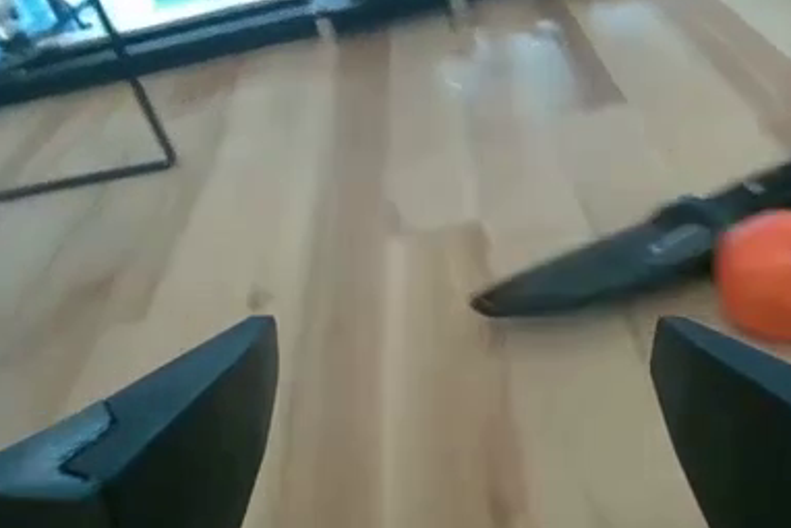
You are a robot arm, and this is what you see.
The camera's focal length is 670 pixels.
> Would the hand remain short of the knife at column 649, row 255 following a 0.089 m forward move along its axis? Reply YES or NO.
YES.
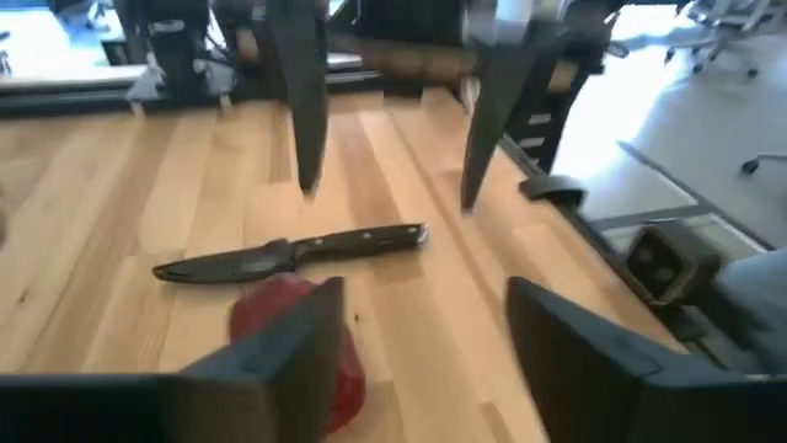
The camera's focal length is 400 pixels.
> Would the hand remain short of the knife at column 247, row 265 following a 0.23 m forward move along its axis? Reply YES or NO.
NO.
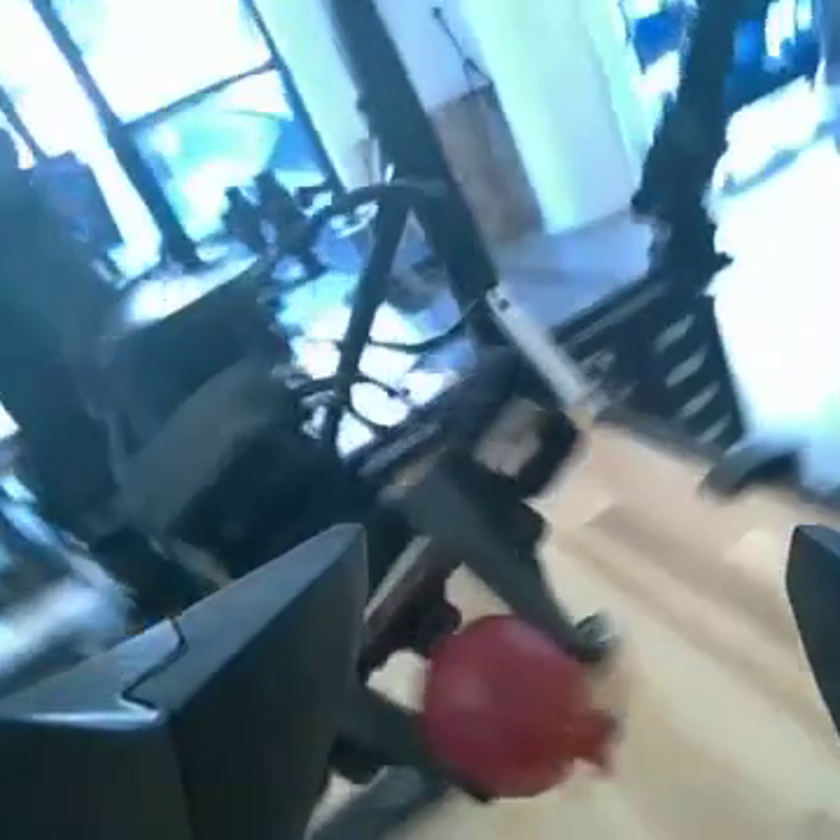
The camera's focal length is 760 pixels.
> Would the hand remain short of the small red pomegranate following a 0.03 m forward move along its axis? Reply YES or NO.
YES.
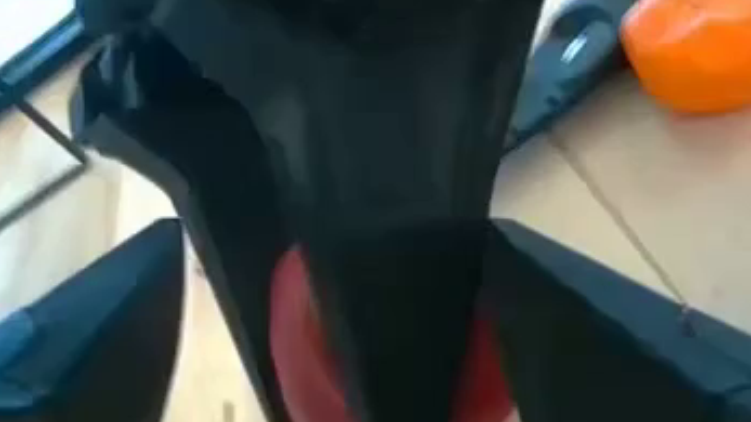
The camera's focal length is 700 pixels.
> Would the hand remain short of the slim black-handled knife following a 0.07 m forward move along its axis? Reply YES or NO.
YES.
